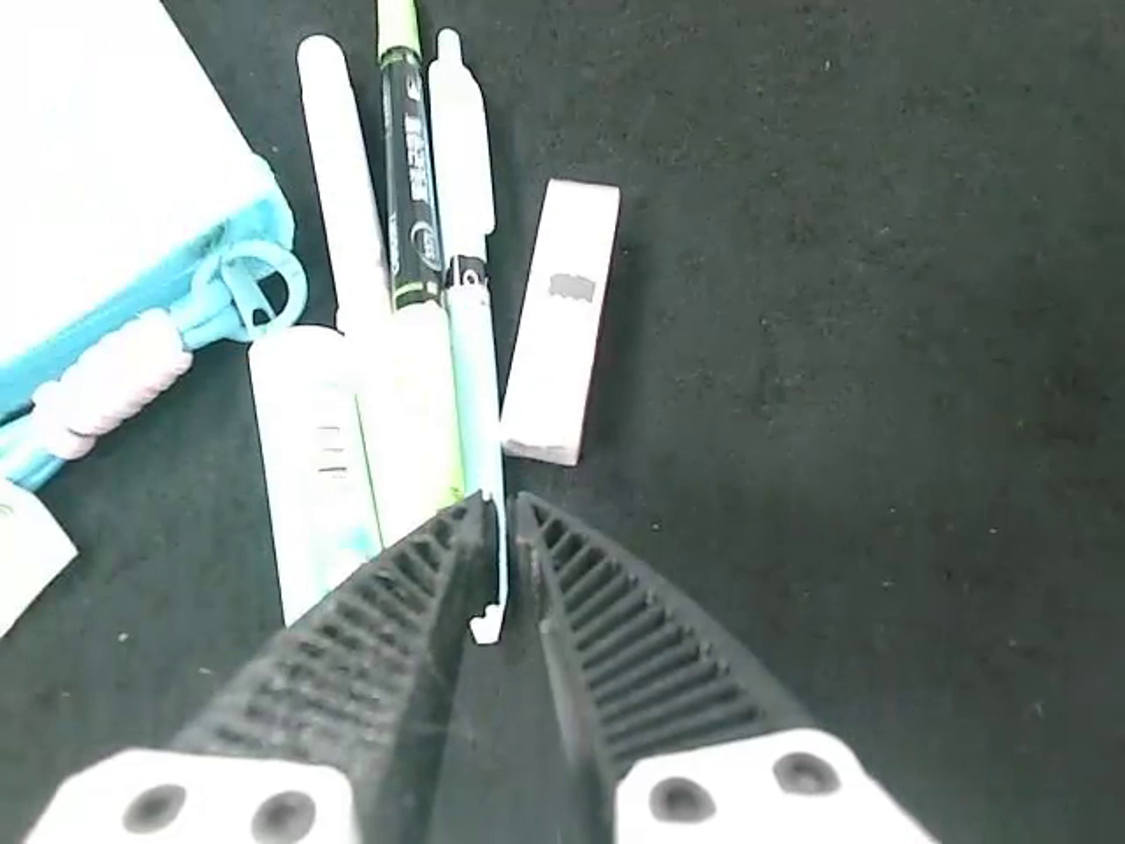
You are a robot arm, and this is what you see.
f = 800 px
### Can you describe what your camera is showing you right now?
I see several pens and slim stationery-like items lying together on a dark surface, with a pale rectangular block beside them. A light-coloured object with a cord loop sits off to the left, and my two gripper fingers reach in from the bottom.

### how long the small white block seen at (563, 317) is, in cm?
6.3 centimeters

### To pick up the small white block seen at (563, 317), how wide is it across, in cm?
1.6 centimeters

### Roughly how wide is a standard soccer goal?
A standard full-size soccer goal is about 7.32 metres wide.

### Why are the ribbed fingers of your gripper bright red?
They aren't red; my ribbed gripper fingers are dark grey or black.

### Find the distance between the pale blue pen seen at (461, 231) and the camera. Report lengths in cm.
17.6 centimeters

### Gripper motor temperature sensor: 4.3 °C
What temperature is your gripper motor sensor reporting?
My gripper motor temperature sensor reads 4.3 °C.

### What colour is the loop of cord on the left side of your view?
The loop of cord is light blue.

